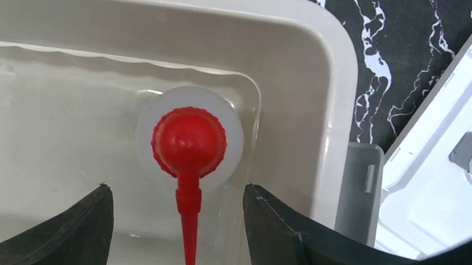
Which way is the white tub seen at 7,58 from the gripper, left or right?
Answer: Left.
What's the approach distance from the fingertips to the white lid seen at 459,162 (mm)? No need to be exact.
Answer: ~88 mm.
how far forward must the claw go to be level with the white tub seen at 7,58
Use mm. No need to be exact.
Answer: ~153 mm.
